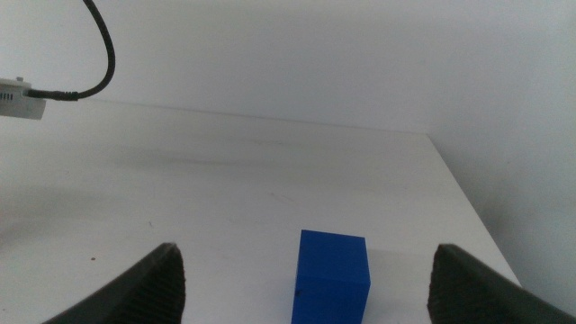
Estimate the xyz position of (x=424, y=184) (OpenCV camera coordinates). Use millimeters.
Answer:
(173, 25, 495)

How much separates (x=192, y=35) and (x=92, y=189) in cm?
28.7

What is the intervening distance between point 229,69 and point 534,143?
0.464m

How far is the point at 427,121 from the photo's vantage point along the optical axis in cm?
64.3

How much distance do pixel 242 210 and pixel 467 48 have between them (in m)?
0.414

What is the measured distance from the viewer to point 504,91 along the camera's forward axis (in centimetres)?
61.6

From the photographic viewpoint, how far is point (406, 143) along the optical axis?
61.0 centimetres

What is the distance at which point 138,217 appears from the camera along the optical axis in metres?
0.389

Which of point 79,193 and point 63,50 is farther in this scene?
point 63,50

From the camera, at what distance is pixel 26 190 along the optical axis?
415 mm

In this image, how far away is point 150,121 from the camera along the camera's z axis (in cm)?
60.8

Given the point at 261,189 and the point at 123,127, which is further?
the point at 123,127

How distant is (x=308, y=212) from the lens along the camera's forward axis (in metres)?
0.419

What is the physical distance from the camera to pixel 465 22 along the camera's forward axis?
574 mm

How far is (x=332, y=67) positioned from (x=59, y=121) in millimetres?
400

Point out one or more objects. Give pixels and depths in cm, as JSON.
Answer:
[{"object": "blue cube", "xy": [333, 275], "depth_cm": 26.5}]

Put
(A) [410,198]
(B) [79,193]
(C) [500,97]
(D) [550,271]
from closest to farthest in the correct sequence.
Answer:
(B) [79,193] < (A) [410,198] < (D) [550,271] < (C) [500,97]

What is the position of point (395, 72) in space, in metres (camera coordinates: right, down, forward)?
(0.170, -0.137, 0.610)
